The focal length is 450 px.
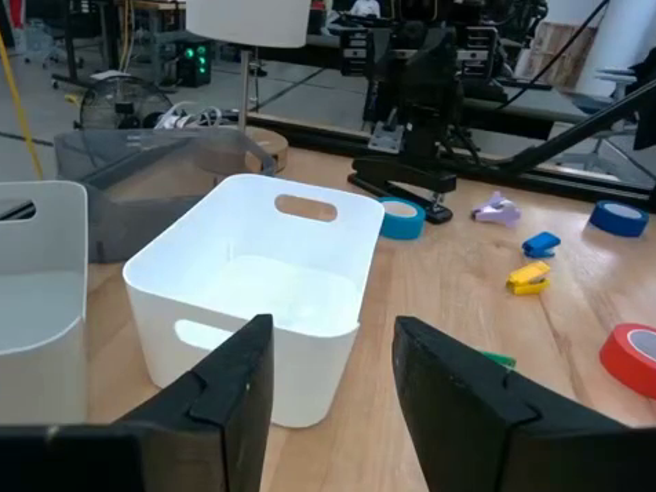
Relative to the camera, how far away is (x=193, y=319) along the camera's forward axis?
230 millimetres

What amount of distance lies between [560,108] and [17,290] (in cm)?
109.8

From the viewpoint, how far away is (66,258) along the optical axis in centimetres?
35.2

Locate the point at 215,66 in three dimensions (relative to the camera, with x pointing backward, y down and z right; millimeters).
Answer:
(-4290, -1751, -1103)

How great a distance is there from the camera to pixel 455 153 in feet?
2.490

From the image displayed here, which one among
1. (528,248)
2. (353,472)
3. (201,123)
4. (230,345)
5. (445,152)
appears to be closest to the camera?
(230,345)

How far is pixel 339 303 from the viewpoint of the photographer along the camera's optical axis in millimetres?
380

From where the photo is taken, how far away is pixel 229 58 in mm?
4309

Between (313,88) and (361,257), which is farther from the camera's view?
(313,88)

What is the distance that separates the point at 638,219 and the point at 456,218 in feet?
0.768

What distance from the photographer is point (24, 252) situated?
0.336m

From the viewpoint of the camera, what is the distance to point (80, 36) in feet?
11.330

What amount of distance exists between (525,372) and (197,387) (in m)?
0.333

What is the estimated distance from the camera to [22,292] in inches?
12.92

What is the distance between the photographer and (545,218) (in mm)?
627

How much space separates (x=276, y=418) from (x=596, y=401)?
0.230 m

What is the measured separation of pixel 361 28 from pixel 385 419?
45.7 cm

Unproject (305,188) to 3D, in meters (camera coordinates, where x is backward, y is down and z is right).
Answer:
(-0.393, -0.051, -0.021)

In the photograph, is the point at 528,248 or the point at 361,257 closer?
the point at 361,257

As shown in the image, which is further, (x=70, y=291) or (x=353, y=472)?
(x=70, y=291)

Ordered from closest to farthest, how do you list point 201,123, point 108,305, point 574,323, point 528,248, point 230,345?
point 230,345
point 108,305
point 574,323
point 528,248
point 201,123

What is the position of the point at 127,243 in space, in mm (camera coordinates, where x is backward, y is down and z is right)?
(-382, -3, -179)

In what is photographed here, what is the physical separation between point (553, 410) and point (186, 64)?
421.4cm
